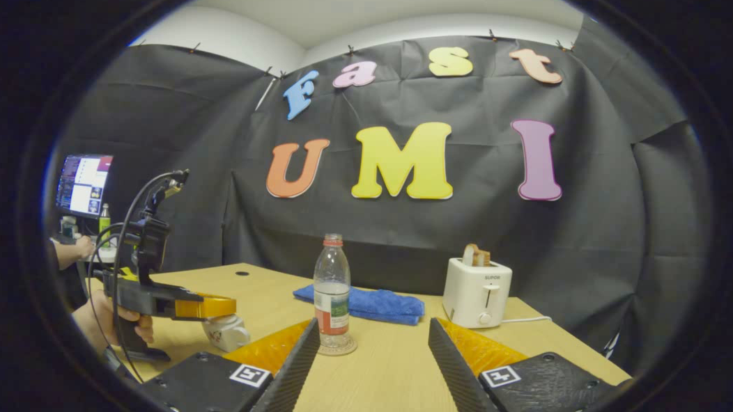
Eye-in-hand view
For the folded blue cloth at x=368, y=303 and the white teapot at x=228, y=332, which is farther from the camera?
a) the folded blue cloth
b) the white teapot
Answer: a
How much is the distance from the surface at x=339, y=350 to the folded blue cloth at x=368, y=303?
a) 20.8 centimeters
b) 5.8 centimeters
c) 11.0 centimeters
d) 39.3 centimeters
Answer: a
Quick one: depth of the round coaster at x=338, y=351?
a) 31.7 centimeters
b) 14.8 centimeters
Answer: a
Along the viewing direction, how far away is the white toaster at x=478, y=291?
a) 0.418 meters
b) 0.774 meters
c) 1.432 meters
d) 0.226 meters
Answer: a
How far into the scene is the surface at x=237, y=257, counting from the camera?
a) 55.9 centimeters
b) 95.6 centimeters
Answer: b
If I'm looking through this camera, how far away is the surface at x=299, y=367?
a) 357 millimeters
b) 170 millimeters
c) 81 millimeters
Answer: c
